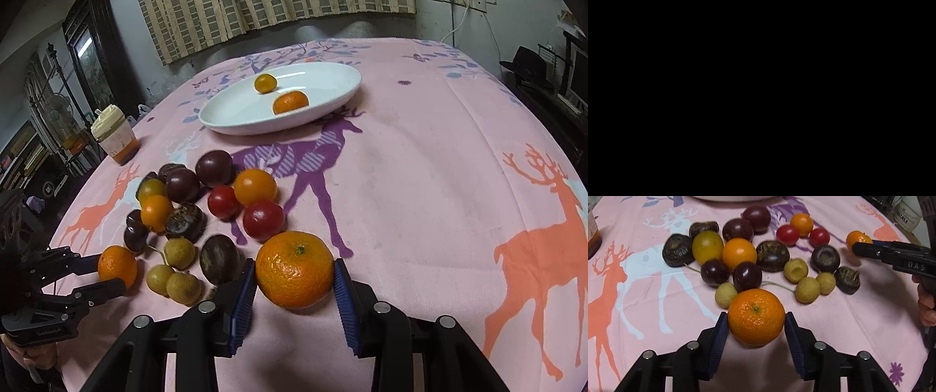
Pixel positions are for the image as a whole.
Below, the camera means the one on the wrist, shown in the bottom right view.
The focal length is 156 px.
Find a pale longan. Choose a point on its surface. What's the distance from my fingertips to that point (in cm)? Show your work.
Where the fingertips would meet: pixel (756, 318), depth ≈ 13.1 cm
Pale longan: pixel (725, 298), depth ≈ 13.6 cm
Ahead = object depth - fingertip depth = 13.6 - 13.1 = 0.5 cm
Right of the fingertips ≈ -2.7 cm
Down from the fingertips ≈ -1.7 cm
Straight-line distance = √(ahead² + right² + down²) = √(0.5² + (-2.7)² + (-1.7)²) = 3.2 cm
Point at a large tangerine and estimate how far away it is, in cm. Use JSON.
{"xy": [756, 316], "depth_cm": 10.8}
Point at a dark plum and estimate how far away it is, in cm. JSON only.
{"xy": [747, 276], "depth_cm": 13.3}
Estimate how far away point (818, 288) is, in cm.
14.7
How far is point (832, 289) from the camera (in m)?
0.155
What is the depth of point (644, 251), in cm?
17.8
